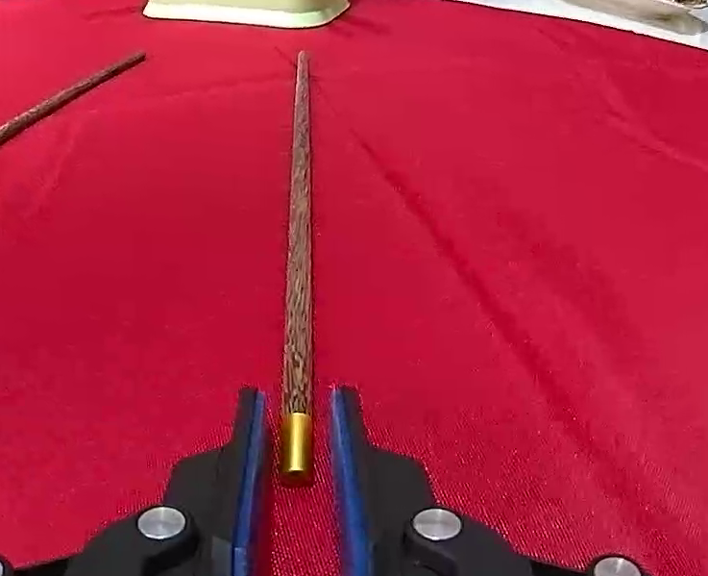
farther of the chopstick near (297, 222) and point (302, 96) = point (302, 96)
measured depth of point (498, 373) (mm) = 151
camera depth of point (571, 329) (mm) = 164
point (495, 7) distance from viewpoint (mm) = 422
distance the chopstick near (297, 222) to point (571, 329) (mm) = 91
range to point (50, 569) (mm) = 69
